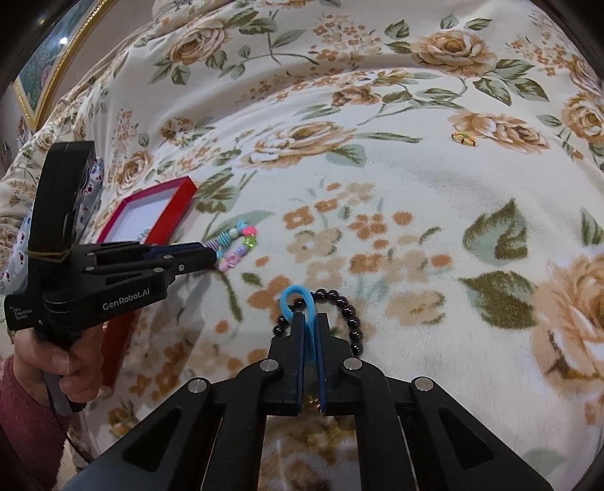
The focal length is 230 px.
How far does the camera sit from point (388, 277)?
0.14 metres

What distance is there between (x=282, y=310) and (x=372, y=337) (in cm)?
5.5

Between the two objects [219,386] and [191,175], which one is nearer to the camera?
[219,386]

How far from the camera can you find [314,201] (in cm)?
19.8

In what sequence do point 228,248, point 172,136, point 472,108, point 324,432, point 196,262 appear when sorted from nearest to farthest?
point 324,432 → point 196,262 → point 228,248 → point 472,108 → point 172,136

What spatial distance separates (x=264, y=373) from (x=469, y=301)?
0.11 m

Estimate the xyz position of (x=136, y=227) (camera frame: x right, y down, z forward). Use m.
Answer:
(-0.277, -0.052, 0.305)

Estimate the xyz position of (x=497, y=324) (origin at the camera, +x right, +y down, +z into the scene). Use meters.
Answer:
(0.103, 0.035, 0.090)

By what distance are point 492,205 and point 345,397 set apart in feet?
0.56

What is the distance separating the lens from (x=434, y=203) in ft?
0.51

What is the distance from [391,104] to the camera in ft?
0.90

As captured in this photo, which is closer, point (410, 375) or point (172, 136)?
point (410, 375)

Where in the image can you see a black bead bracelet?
(349,317)

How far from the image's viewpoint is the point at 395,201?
0.553ft

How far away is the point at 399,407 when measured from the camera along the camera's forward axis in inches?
2.42

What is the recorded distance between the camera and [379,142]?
0.22 meters

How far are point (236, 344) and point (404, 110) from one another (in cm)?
34.4

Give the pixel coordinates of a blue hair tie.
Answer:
[298, 297]

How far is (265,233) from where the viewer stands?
19.7cm
